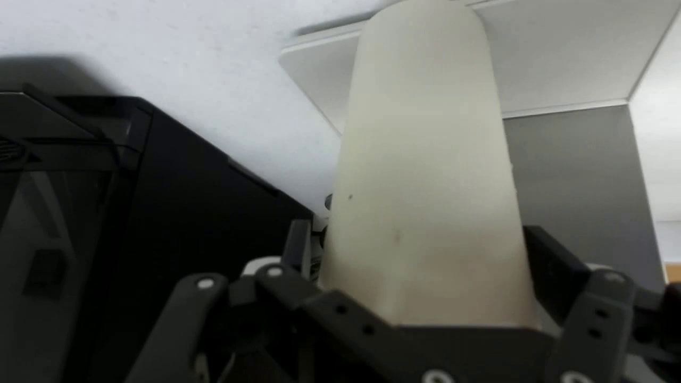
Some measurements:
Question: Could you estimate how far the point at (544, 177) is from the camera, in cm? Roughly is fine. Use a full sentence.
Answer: Along the camera's viewing axis, the point at (544, 177) is 23 centimetres out.

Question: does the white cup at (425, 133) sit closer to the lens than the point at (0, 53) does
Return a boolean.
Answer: True

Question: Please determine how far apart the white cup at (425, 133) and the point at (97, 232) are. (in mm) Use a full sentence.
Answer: Going straight from the white cup at (425, 133) to the point at (97, 232) covers 234 millimetres.

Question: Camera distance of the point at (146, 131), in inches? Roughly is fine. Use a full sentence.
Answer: The point at (146, 131) has a depth from the camera of 12 inches.

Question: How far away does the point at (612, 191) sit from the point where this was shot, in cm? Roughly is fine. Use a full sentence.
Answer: Measured from the camera, the point at (612, 191) is 21 centimetres away.

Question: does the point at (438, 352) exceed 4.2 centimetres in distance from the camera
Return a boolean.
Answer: True

